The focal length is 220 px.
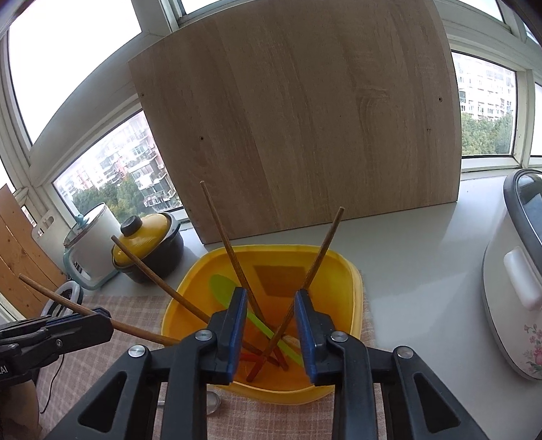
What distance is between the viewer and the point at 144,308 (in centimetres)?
34.9

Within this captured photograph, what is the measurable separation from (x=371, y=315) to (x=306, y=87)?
0.327m

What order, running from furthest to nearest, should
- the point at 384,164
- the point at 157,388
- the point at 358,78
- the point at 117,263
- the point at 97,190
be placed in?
1. the point at 97,190
2. the point at 117,263
3. the point at 384,164
4. the point at 358,78
5. the point at 157,388

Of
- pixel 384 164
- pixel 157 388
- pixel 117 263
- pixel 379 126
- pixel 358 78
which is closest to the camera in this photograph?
pixel 157 388

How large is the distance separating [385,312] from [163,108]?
1.492 ft

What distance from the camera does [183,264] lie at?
0.421 metres

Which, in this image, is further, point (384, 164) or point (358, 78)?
point (384, 164)

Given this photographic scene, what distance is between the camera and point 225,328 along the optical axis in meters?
0.080

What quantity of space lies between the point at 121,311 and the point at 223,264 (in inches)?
13.43

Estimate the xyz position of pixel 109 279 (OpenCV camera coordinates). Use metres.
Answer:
(-0.423, 0.146, 0.451)

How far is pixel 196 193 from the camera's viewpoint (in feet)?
1.288

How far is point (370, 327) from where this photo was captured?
23.0 centimetres

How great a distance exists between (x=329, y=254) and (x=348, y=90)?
0.258 meters

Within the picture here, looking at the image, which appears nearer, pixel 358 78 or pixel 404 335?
pixel 404 335

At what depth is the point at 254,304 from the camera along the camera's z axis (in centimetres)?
20.0

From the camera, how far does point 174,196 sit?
21.83 inches

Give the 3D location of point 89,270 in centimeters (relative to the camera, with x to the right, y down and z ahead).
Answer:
(-45.2, 11.6, 40.6)

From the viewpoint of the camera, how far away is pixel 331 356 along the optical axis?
0.069 m

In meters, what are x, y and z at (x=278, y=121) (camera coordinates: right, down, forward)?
(0.011, -0.150, 0.315)

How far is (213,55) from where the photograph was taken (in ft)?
0.858

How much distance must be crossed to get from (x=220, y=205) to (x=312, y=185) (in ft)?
0.553

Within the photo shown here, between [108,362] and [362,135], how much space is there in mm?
592

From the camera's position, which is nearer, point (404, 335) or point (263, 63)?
point (404, 335)
